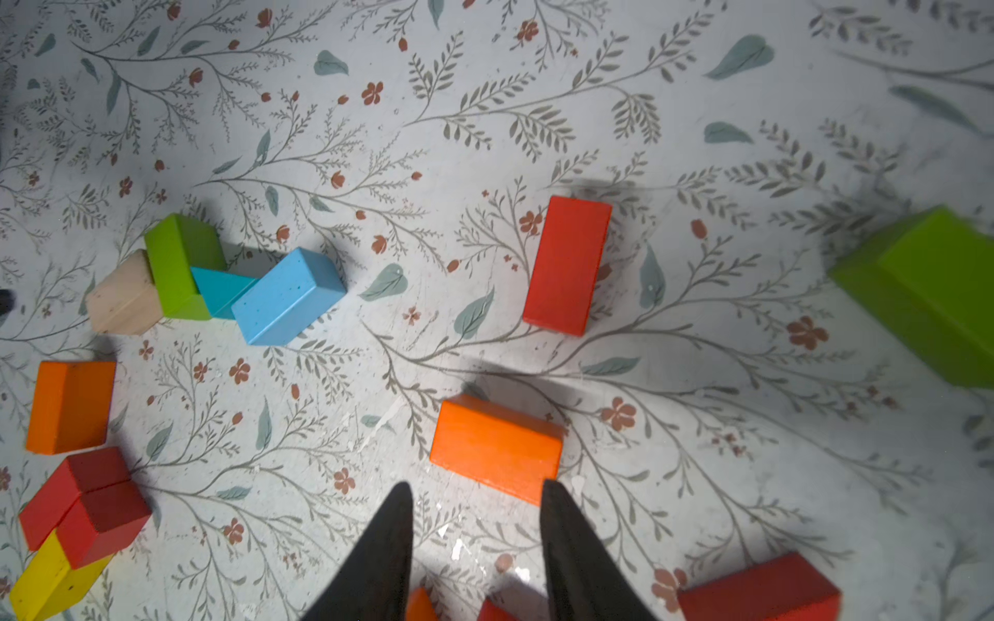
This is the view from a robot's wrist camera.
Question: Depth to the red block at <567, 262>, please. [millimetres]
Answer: approximately 165 millimetres

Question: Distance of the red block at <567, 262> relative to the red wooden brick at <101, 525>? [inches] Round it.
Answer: approximately 13 inches

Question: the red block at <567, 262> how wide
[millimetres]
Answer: approximately 29 millimetres

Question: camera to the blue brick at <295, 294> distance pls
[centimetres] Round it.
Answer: approximately 20 centimetres

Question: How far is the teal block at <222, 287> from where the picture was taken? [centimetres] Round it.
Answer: approximately 22 centimetres

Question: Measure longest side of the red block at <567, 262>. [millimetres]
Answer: approximately 59 millimetres

